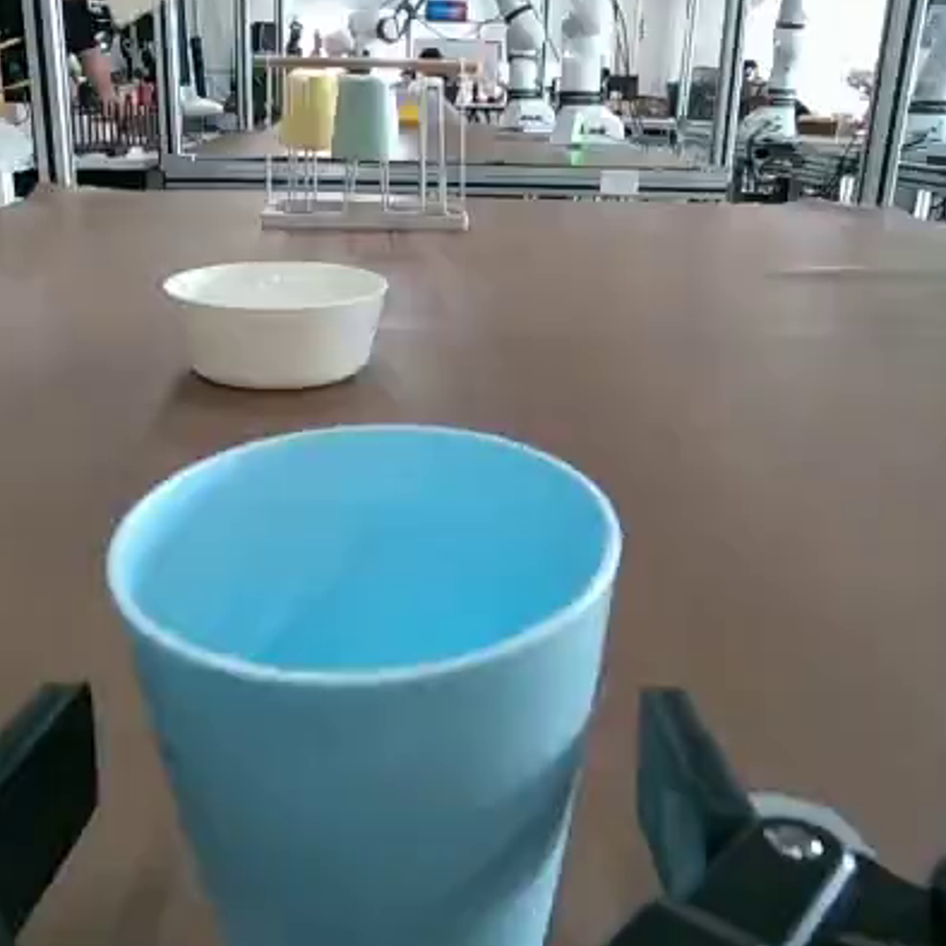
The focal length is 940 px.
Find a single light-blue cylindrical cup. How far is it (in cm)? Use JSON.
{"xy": [366, 697], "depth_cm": 11.2}
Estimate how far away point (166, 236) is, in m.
0.940
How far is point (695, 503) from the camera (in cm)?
35.7
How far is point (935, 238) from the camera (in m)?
1.049
